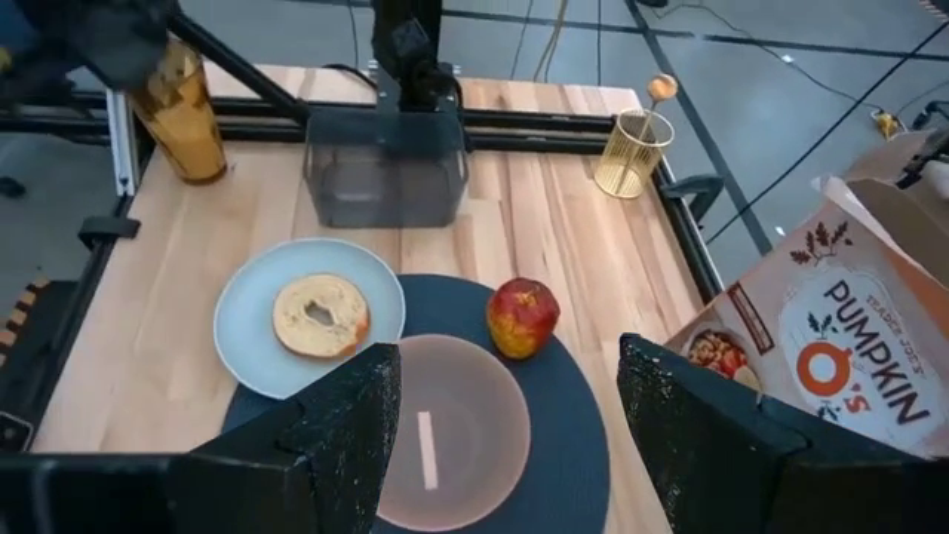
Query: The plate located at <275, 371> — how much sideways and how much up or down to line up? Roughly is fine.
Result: Left by 206 millimetres and down by 209 millimetres
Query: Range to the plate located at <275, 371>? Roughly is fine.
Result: 482 millimetres
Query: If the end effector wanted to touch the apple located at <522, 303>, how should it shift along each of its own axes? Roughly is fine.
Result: Right by 42 millimetres, down by 147 millimetres and forward by 348 millimetres
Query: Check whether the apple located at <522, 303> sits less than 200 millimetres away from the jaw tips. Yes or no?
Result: No
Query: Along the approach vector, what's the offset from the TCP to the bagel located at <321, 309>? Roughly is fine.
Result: 375 millimetres
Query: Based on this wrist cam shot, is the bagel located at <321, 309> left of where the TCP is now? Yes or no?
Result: Yes
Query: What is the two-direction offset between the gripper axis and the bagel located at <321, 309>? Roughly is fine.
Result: Left by 171 millimetres and down by 167 millimetres
